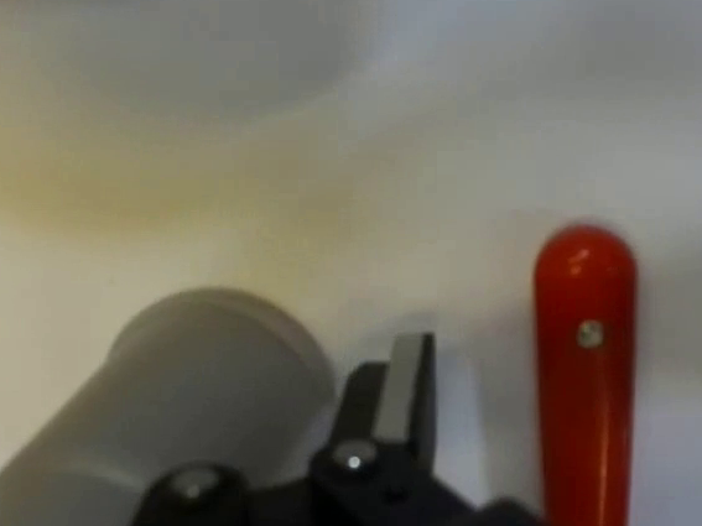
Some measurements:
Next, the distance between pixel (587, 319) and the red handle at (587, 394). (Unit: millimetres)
14 mm
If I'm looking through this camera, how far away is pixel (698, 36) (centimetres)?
14.6 cm
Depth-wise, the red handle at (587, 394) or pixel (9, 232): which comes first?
the red handle at (587, 394)
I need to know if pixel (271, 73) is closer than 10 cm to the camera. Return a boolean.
false
